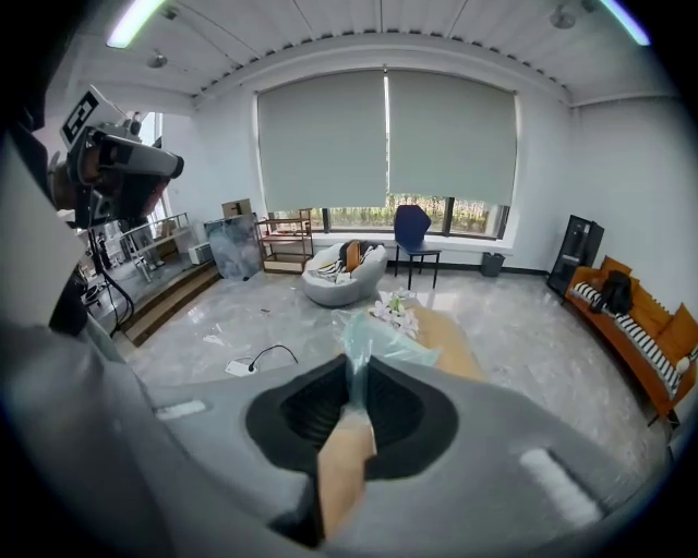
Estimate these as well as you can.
The spot at <299, 142> appears at a camera distance of 5.8 feet.
The spot at <295, 216> appears at a camera distance of 7.8 feet.
The spot at <322, 209> appears at a camera distance of 7.3 feet.
The spot at <227, 254> appears at a camera distance of 6.1 feet.
